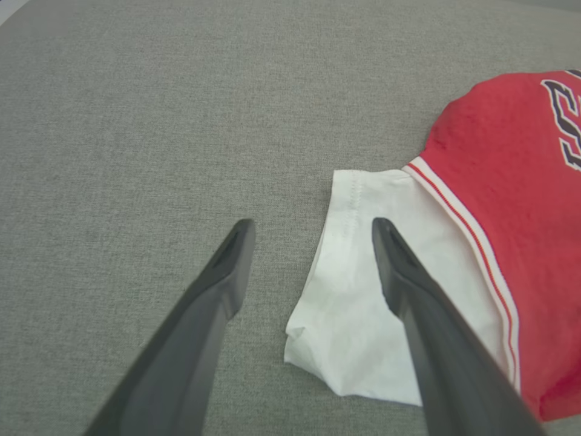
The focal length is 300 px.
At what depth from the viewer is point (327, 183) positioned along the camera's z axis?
19.6cm

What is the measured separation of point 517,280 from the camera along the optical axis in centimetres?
15.8

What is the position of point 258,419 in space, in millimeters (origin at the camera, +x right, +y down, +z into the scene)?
(-16, 103, 151)

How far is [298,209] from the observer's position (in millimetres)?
189

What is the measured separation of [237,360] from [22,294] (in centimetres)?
12.9

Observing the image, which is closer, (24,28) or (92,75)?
(92,75)

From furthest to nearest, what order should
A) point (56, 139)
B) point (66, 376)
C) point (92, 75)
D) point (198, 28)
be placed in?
point (198, 28), point (92, 75), point (56, 139), point (66, 376)

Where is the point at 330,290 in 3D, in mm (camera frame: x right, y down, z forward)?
(23, 41, 167)

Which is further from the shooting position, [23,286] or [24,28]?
[24,28]

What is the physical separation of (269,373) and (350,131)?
0.166 m

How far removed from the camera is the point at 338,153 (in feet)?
0.673

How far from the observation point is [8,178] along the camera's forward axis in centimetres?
19.6

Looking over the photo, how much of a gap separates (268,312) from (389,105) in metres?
0.178

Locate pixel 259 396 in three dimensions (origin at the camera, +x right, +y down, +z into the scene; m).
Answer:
(-0.016, 0.092, 0.154)

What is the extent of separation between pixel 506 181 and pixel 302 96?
15.3cm

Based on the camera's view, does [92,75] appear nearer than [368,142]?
No

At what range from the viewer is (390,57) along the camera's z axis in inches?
9.88

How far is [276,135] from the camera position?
210 millimetres

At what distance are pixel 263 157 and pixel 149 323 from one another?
122 millimetres

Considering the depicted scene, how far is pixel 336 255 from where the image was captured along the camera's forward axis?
173 millimetres

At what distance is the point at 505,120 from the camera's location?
0.607 ft

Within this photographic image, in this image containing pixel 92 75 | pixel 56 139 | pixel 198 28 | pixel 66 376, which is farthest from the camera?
pixel 198 28

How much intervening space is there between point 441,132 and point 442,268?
9.6cm
